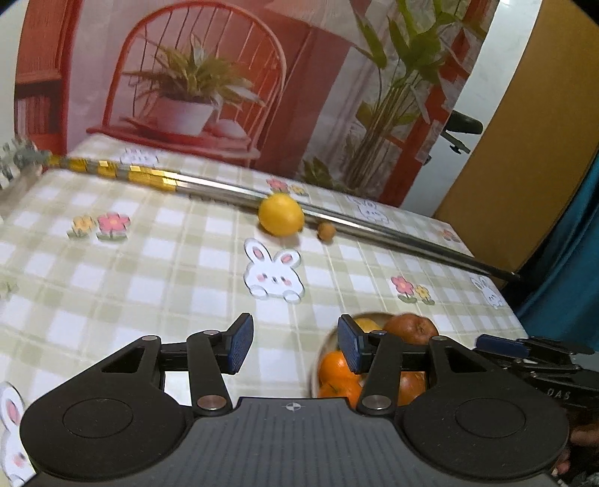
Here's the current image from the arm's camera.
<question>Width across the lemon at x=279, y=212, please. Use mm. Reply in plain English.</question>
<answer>Something like 56 millimeters.</answer>
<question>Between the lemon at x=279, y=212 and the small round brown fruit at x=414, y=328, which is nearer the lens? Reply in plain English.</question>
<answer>Looks like the small round brown fruit.</answer>
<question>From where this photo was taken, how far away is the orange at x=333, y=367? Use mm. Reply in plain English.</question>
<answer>I'd say 213 millimeters.</answer>
